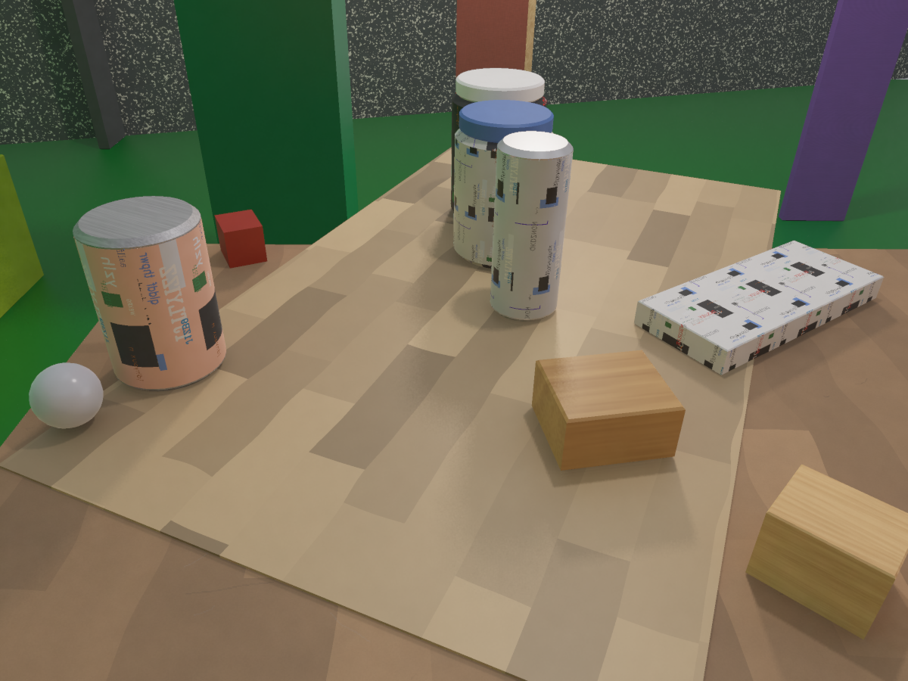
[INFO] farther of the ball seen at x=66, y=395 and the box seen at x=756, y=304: box
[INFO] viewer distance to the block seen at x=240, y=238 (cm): 61.8
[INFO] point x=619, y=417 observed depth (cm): 40.0
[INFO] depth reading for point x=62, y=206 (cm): 281.4
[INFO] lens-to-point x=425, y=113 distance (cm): 396.9
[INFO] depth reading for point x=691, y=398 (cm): 47.6
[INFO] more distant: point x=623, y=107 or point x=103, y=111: point x=623, y=107
